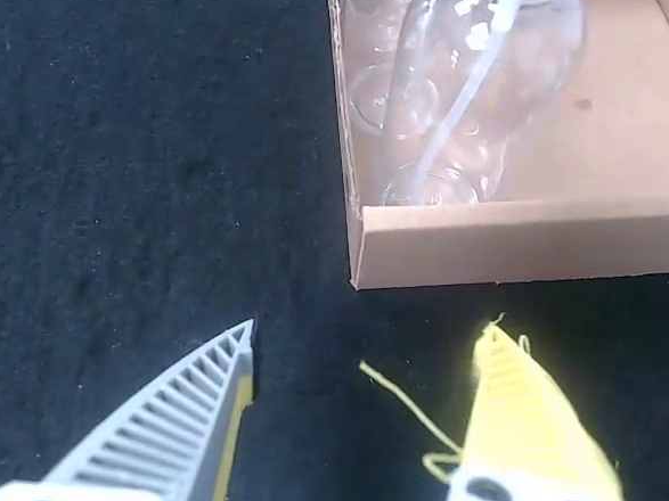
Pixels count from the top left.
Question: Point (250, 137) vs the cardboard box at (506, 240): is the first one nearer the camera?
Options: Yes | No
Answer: No

